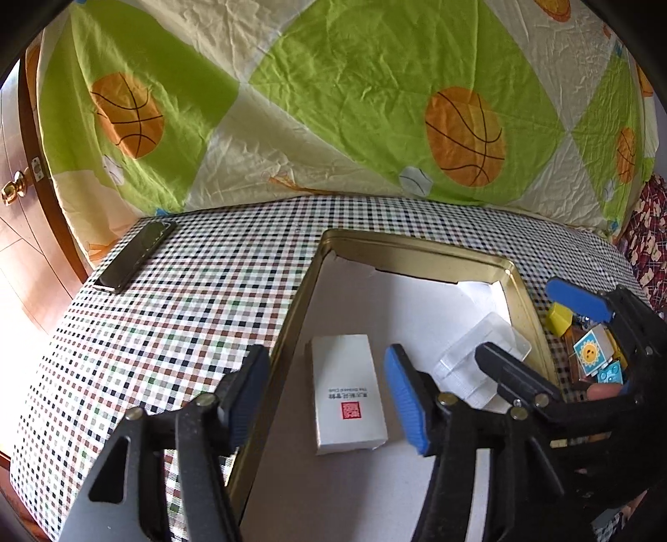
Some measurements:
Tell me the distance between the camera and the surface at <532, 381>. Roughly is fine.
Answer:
76 mm.
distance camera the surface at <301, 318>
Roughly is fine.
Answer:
199 mm.
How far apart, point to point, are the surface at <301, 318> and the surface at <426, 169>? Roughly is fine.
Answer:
298 mm.
